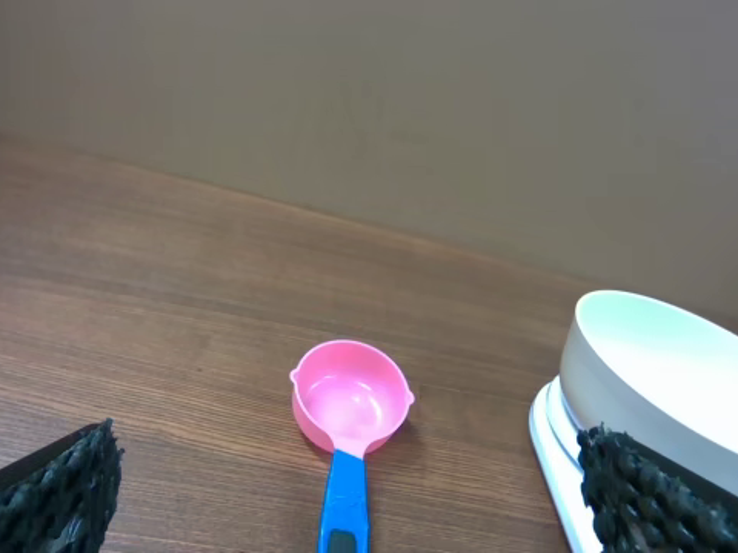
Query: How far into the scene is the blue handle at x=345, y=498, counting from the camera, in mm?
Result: That's 255 mm.
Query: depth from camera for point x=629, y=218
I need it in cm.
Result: I'd estimate 61.9 cm.
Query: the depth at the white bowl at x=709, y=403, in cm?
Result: Estimated at 37.0 cm.
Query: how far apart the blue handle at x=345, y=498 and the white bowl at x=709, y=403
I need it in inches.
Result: About 11.4 in apart.
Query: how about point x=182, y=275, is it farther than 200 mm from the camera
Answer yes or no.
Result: Yes.
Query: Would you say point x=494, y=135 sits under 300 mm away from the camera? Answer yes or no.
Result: No.
